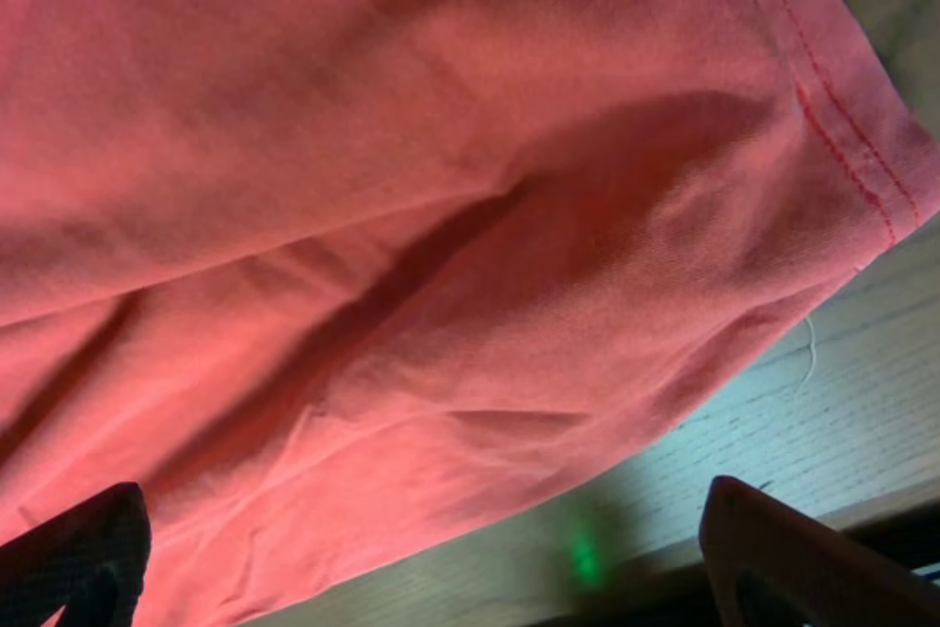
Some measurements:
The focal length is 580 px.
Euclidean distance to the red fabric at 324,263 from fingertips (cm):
10.9
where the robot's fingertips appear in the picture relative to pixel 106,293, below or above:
below
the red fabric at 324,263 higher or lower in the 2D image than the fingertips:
higher
